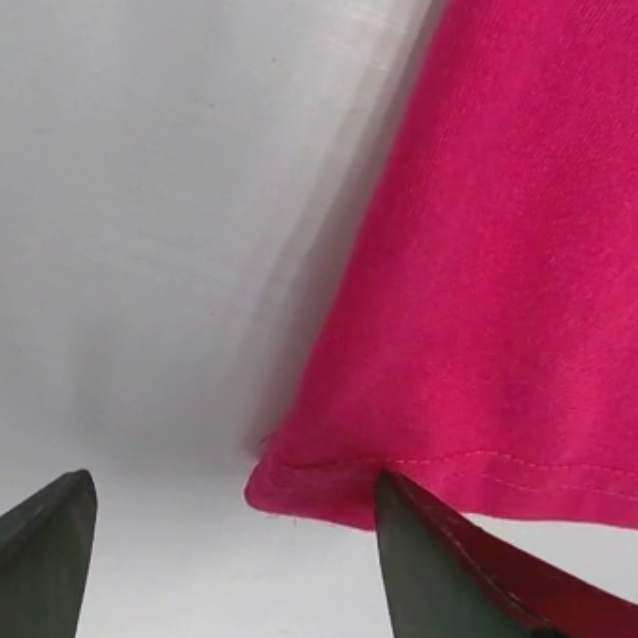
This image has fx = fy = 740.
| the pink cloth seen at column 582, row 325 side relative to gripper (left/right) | right |
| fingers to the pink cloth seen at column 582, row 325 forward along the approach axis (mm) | 8 |
